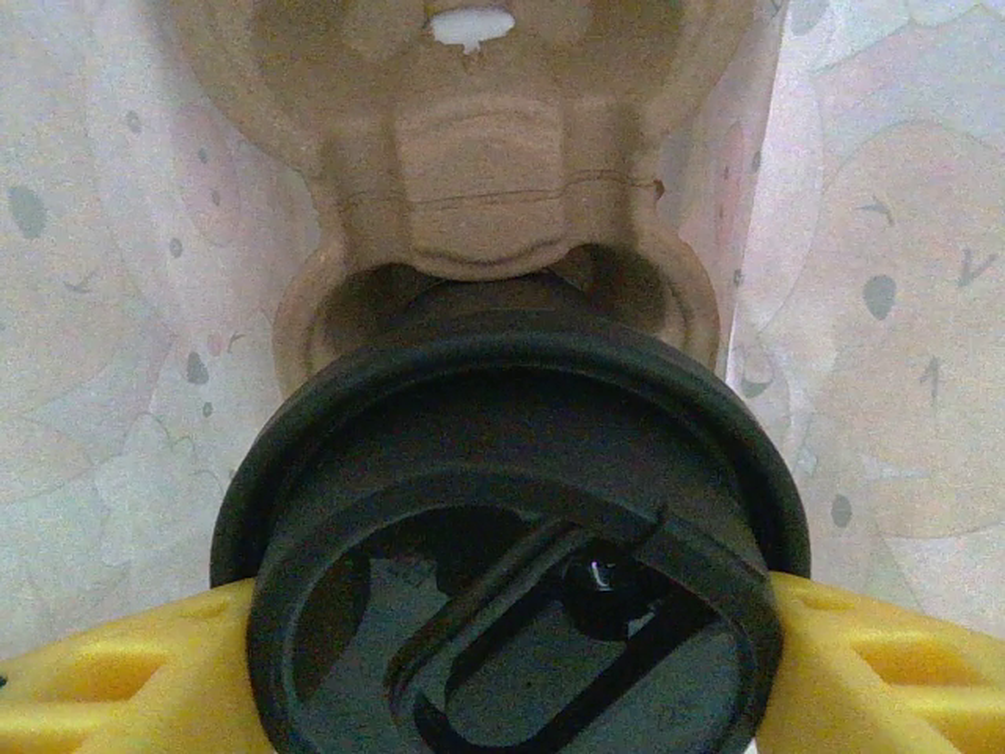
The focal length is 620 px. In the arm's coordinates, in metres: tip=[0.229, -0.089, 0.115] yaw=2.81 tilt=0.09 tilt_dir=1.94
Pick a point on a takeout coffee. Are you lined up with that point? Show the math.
Takeout coffee: pixel (512, 536)
Spot straight below the gripper: (513, 606)
Error right in the picture: about -0.001 m
Error up in the picture: about 0.023 m
Picture right, in the arm's axes = (cos(yaw), sin(yaw)) = (cos(2.81), sin(2.81)) = (-0.946, 0.326)
Picture up, in the arm's axes = (-sin(yaw), cos(yaw)) = (-0.326, -0.946)
Move = error right * picture right + error up * picture up = -0.001 * (-0.946, 0.326) + 0.023 * (-0.326, -0.946) = (-0.007, -0.022) m
New position = tip + move = (0.229, -0.089) + (-0.007, -0.022) = (0.222, -0.111) m
Distance to move = sqrt((-0.007)^2 + (-0.022)^2) = 0.023 m
Lined up (within 0.02 m)? 0.023 >= 0.02, so no
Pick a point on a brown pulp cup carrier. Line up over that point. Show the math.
Brown pulp cup carrier: pixel (473, 172)
Spot straight below the gripper: (513, 606)
Error right in the picture: about -0.003 m
Error up in the picture: about 0.052 m
Picture right, in the arm's axes = (cos(yaw), sin(yaw)) = (cos(2.81), sin(2.81)) = (-0.946, 0.326)
Picture up, in the arm's axes = (-sin(yaw), cos(yaw)) = (-0.326, -0.946)
Move = error right * picture right + error up * picture up = -0.003 * (-0.946, 0.326) + 0.052 * (-0.326, -0.946) = (-0.014, -0.050) m
New position = tip + move = (0.229, -0.089) + (-0.014, -0.050) = (0.215, -0.139) m
Distance to move = sqrt((-0.014)^2 + (-0.050)^2) = 0.052 m
Lined up already (within 0.02 m)? 0.052 >= 0.02, so no
